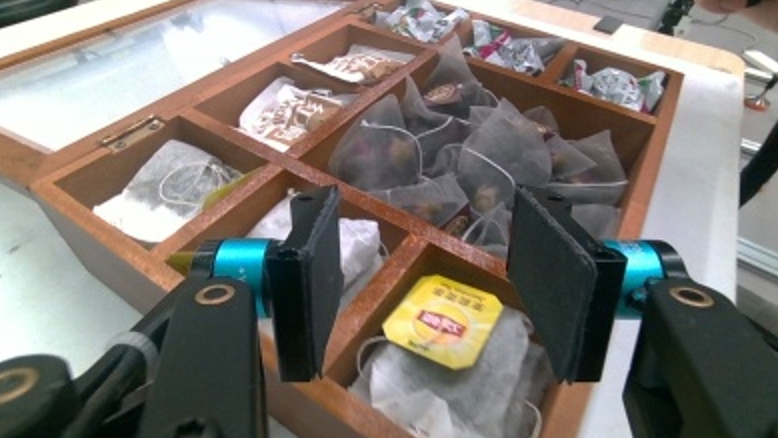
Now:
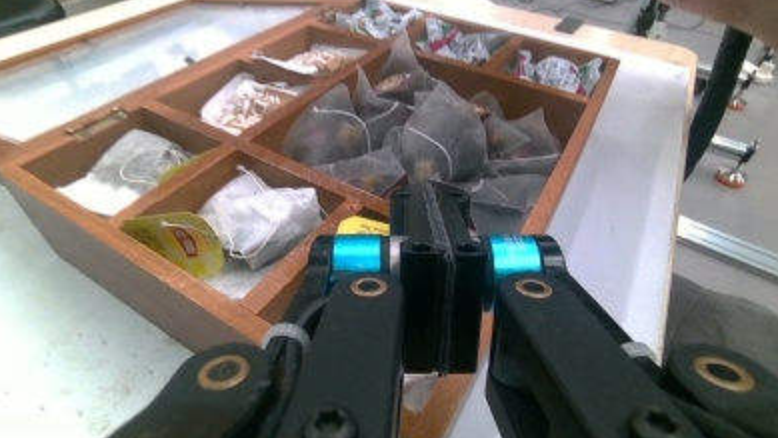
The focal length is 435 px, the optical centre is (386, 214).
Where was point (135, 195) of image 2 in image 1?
[175, 216]
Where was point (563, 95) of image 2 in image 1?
[627, 113]
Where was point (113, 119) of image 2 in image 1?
[148, 128]
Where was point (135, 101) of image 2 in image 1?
[171, 107]
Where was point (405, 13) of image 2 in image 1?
[449, 12]
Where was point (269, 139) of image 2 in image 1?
[316, 156]
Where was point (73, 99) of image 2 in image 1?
[99, 97]
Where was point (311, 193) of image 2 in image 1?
[373, 227]
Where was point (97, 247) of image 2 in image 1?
[139, 279]
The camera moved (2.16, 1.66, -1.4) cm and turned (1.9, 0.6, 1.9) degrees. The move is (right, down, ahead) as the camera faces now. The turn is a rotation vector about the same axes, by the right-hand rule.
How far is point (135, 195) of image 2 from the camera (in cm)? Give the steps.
Same point in image 1: (175, 216)
Lens distortion: small
Without the rotation = (175, 216) rotated by (-1.9, -0.6, -1.9) degrees = (170, 238)
Shift in y = 238 - 195 = 43 px
Pixels from centre = 238 - 214 = 24 px
Depth = (focal length * move down - pixels from centre * move ahead) / shift = (435 * 1.66 - 24 * (-1.4)) / 43 = (722.1 - (-33.6)) / 43 = 755.7 / 43 = 17.6 cm
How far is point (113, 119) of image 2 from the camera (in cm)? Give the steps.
Same point in image 1: (148, 128)
Lens distortion: small
Without the rotation = (148, 128) rotated by (-1.9, -0.6, -1.9) degrees = (141, 150)
Shift in y = 150 - 119 = 31 px
Pixels from centre = 150 - 214 = -64 px
Depth = (focal length * move down - pixels from centre * move ahead) / shift = (435 * 1.66 - (-64) * (-1.4)) / 31 = (722.1 - 89.6) / 31 = 632.5 / 31 = 20.4 cm
